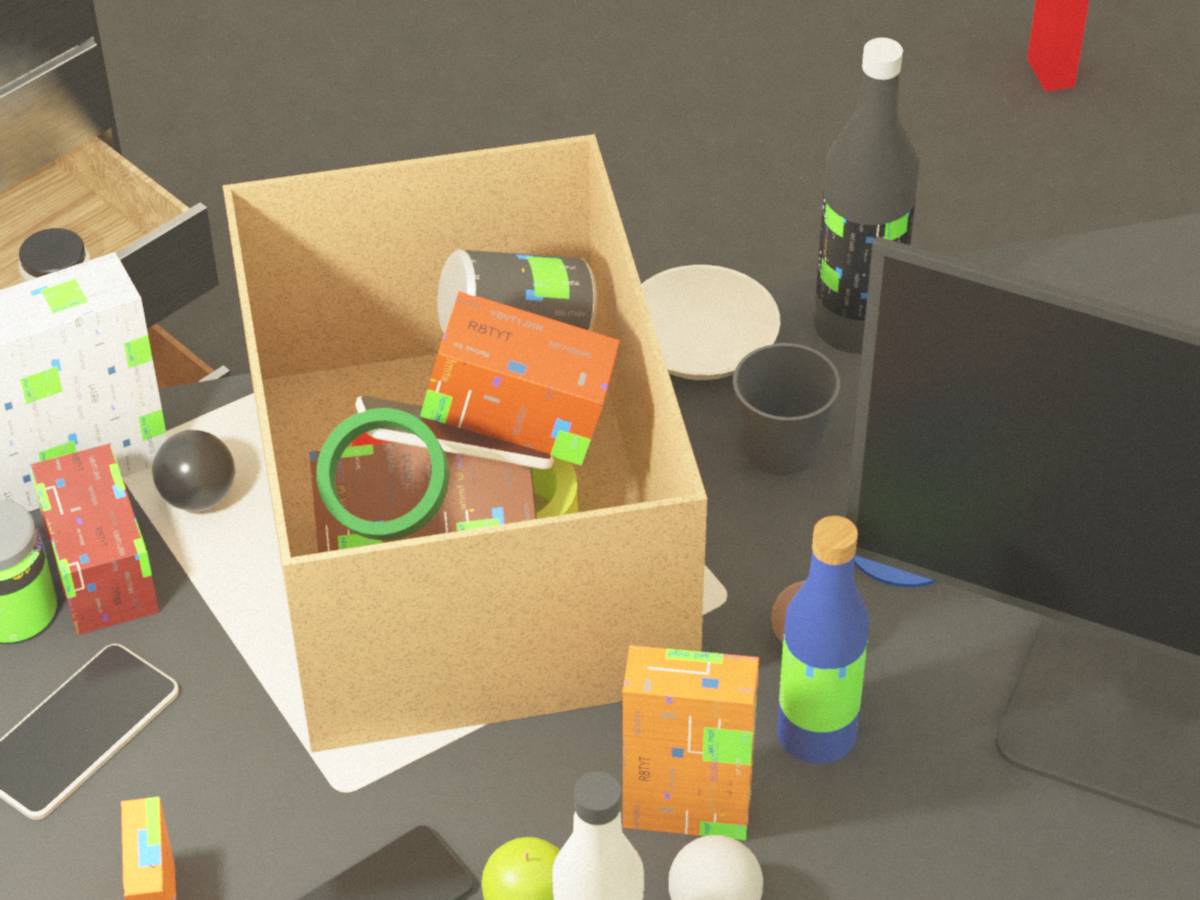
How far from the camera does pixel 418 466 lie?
6.680 ft

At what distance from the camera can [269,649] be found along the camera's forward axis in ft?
6.660

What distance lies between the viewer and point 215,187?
3.664 m

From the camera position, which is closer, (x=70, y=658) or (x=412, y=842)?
(x=412, y=842)

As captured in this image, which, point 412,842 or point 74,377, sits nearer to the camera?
point 412,842

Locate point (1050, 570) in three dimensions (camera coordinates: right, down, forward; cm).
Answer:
(32.9, 8.8, 190.4)

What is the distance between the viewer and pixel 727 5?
393.4 cm

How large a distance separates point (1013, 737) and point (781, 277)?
1640 millimetres

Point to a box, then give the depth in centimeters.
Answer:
(94,538), 200.9 centimeters

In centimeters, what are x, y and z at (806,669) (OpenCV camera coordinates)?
(14.8, 15.8, 187.6)

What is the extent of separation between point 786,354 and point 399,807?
1.654 feet

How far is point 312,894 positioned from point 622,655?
0.289 m

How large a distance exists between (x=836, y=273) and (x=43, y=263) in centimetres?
116.4

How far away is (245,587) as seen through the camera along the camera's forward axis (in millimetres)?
2072

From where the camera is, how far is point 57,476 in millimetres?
2053

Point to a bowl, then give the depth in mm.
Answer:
(709, 319), 2269 mm

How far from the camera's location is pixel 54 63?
298.8 cm

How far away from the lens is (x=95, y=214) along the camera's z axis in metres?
3.203

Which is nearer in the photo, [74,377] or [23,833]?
[23,833]
